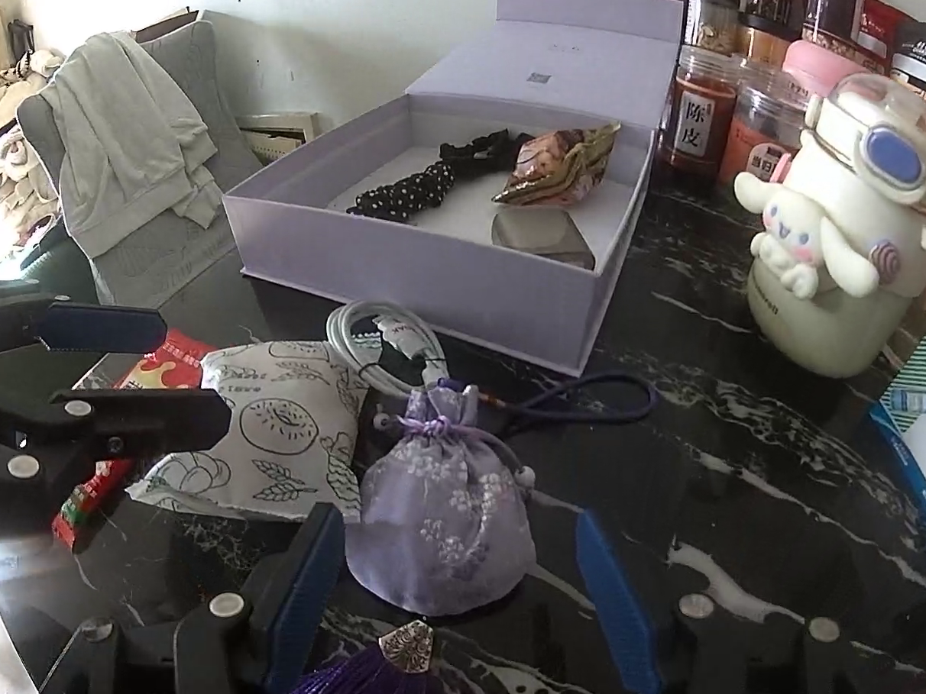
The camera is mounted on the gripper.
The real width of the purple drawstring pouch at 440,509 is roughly 5 cm.
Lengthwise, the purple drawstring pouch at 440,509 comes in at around 8 cm.
